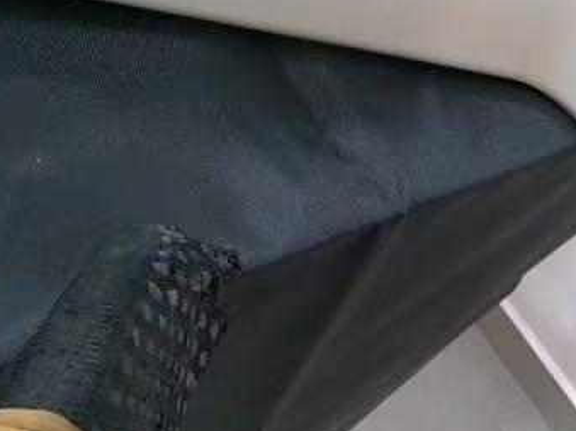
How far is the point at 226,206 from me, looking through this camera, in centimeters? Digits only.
18.0
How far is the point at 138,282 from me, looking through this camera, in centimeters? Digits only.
8.2
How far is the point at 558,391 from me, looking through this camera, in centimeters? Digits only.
83.2
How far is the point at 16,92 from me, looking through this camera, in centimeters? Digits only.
17.8
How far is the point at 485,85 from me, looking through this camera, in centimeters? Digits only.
25.3
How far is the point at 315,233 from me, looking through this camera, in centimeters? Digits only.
18.5
